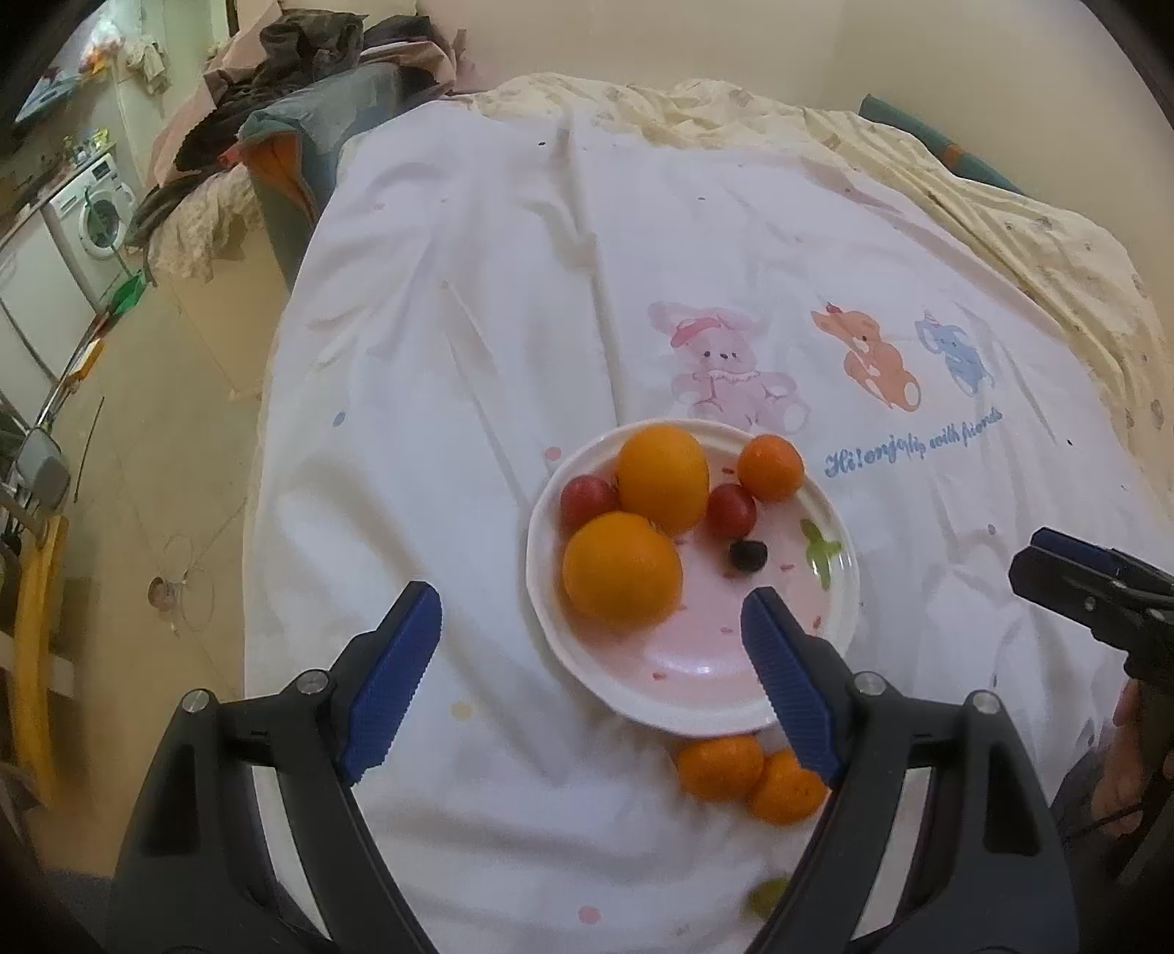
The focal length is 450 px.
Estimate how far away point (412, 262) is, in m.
0.35
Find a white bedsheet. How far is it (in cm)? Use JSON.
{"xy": [503, 293], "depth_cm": 35.5}
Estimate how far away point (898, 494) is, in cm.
28.8
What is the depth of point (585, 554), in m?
0.21
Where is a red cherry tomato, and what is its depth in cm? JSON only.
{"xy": [731, 511], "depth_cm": 26.2}
